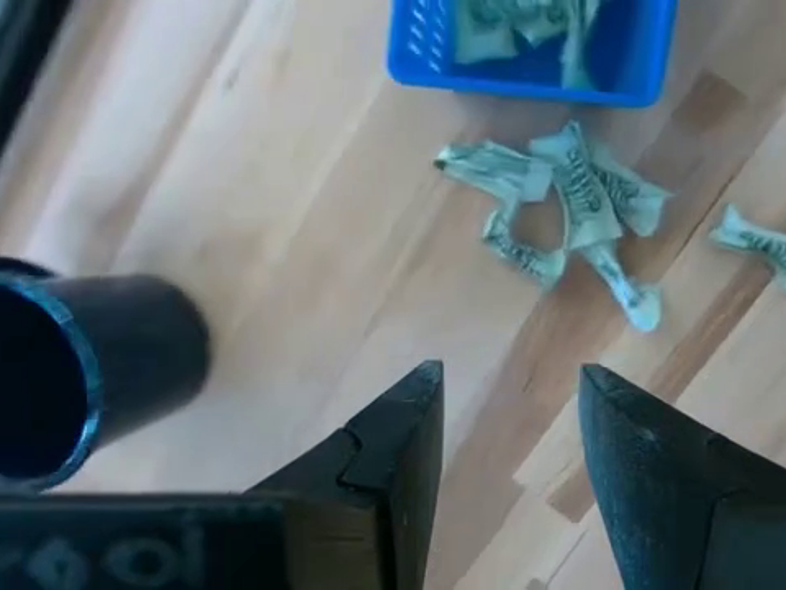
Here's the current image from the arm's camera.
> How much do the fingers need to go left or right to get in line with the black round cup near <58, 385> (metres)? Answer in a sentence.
The horizontal offset in the image from the tool tip to the black round cup near <58, 385> is 0.234 m to the left.
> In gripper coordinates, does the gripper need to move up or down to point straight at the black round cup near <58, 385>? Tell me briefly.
It's down.
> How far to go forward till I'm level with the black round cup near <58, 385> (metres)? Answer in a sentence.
Along the tool axis, the black round cup near <58, 385> sits beyond the tool tip by 0.154 m.
